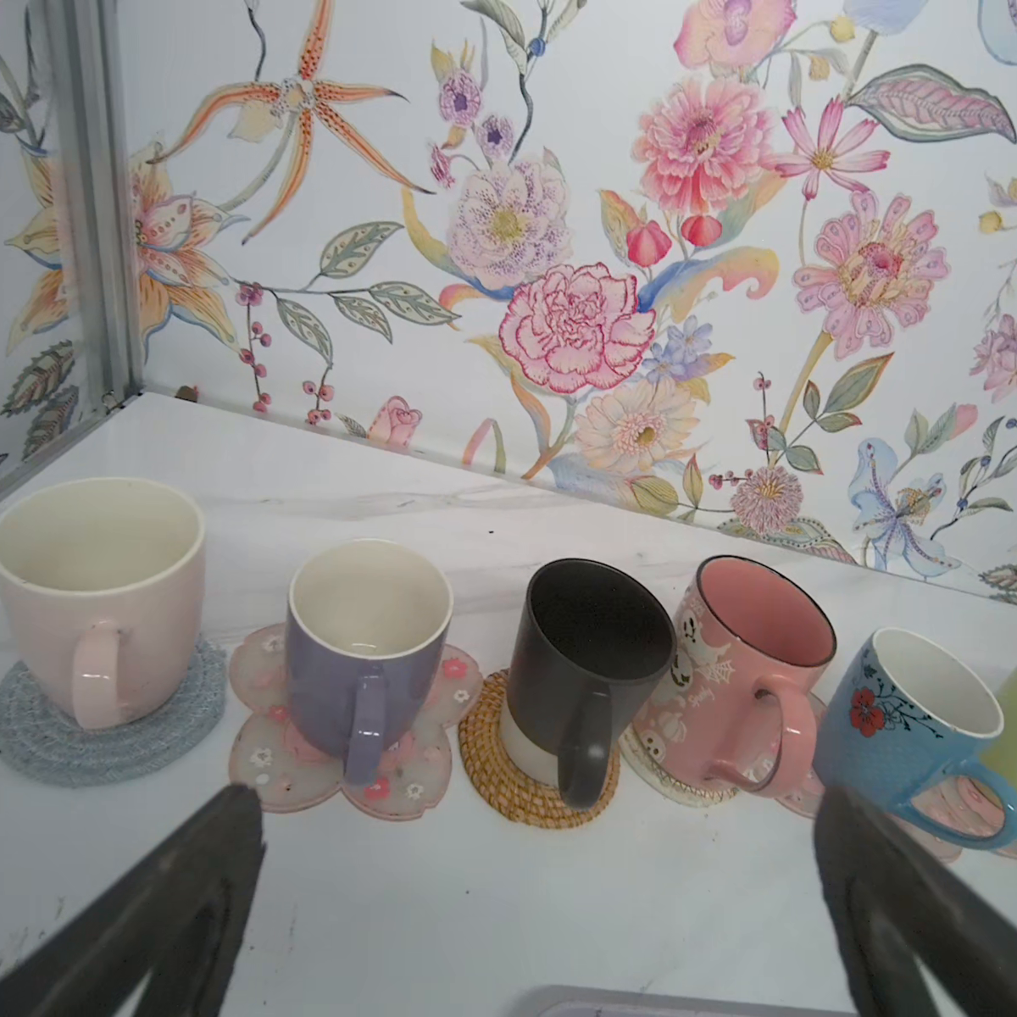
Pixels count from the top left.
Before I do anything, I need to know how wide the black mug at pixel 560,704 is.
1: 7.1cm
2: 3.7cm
1
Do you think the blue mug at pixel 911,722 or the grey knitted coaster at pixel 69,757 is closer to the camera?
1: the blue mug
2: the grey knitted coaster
2
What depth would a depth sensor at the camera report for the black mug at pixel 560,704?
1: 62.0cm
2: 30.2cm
2
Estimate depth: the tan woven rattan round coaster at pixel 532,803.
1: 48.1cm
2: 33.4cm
2
